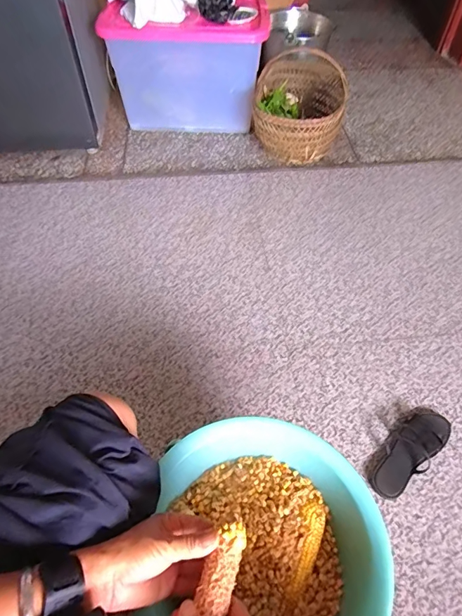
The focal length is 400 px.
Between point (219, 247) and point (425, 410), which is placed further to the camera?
point (219, 247)

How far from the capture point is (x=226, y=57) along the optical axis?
57.46 inches

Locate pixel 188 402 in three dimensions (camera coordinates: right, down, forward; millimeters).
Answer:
(-100, 223, 949)

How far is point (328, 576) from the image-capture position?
1.825 feet

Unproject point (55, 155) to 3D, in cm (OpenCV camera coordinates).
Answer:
(-68.1, -59.0, 154.8)

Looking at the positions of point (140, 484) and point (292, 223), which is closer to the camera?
point (140, 484)

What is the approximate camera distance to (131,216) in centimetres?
134.7

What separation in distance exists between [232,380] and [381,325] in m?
0.44

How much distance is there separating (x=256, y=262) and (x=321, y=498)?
755 millimetres

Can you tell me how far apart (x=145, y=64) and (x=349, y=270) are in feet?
3.53

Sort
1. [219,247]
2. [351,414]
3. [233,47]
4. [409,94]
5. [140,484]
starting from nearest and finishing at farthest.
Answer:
[140,484]
[351,414]
[219,247]
[233,47]
[409,94]

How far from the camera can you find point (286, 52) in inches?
60.88

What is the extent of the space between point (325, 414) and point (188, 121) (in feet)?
4.32

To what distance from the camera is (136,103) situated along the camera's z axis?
1.60 metres

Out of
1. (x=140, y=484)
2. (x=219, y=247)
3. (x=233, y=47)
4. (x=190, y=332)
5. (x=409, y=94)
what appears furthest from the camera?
(x=409, y=94)

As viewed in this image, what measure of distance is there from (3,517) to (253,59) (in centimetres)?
154.5

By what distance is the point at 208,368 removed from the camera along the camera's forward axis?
100.8cm

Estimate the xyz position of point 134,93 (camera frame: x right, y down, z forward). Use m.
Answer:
(-0.380, -0.846, 1.570)

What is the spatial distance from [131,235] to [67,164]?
47.4 cm

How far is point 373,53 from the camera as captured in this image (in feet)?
7.17

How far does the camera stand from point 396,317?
1112 millimetres

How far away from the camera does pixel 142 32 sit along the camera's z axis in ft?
4.55

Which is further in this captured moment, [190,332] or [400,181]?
[400,181]
